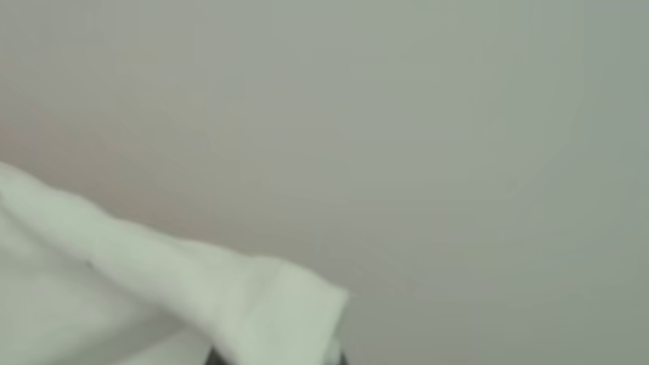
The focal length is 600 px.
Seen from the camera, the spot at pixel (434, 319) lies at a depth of 30.4 cm.
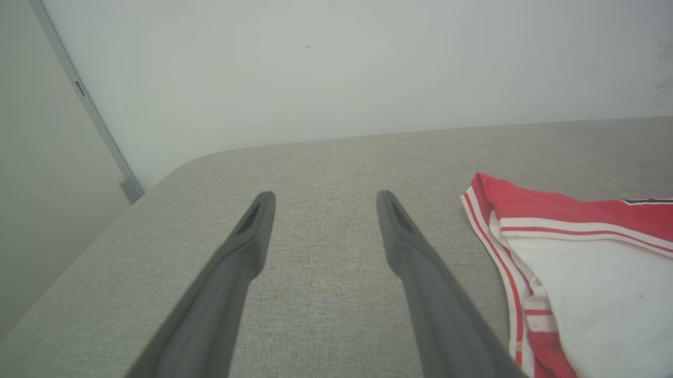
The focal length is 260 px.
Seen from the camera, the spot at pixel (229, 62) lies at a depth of 60.8 cm.
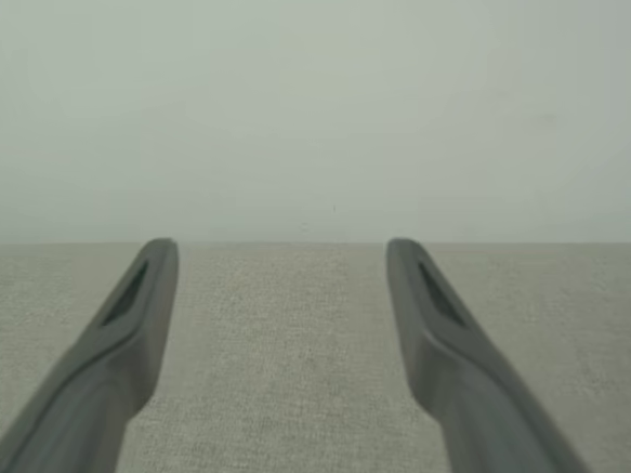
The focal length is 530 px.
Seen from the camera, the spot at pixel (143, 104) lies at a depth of 61.6 cm.
